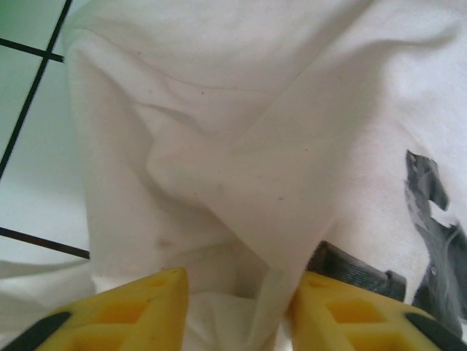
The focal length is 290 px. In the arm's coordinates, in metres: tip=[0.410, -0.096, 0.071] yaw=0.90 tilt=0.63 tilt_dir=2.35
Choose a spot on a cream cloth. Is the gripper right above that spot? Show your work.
Cream cloth: at (241, 146)
Going straight down, the gripper lands at: (227, 264)
Gap right in the image ≈ 0.007 m
Gap up in the image ≈ 0.058 m
Image right, in the arm's axes = (cos(yaw), sin(yaw)) = (cos(0.90), sin(0.90)) = (0.622, 0.783)
Image up, in the arm's axes = (-sin(yaw), cos(yaw)) = (-0.783, 0.622)
Move = gap right × image right + gap up × image up = 0.007 × (0.622, 0.783) + 0.058 × (-0.783, 0.622) = (-0.041, 0.042) m
Goal = tip + move = (0.410, -0.096) + (-0.041, 0.042) = (0.369, -0.054) m
Distance to move = √((-0.041)² + 0.042²) = 0.059 m
Lined up (within 0.02 m)? 0.059 ≥ 0.02, so no
